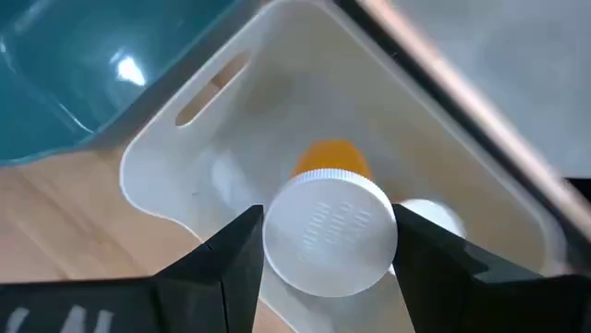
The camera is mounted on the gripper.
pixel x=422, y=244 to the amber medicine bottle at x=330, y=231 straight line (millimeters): 26
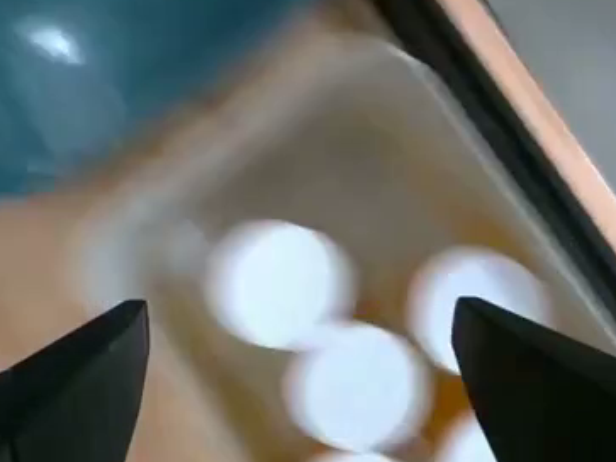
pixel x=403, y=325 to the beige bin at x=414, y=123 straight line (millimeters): 94
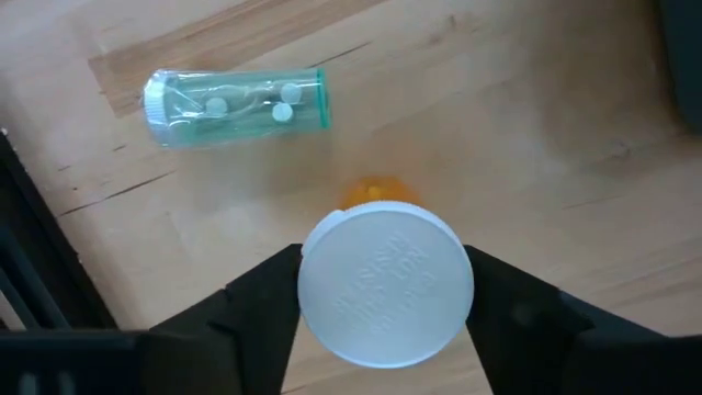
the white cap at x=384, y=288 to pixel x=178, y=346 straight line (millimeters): 58
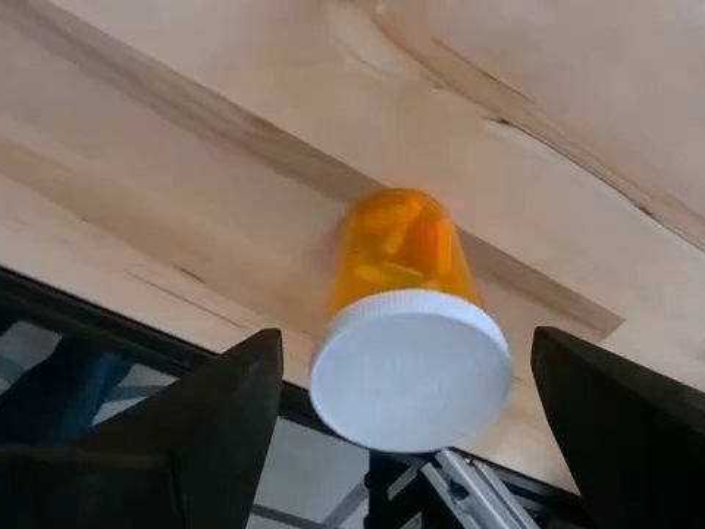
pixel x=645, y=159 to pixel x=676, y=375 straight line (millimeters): 107
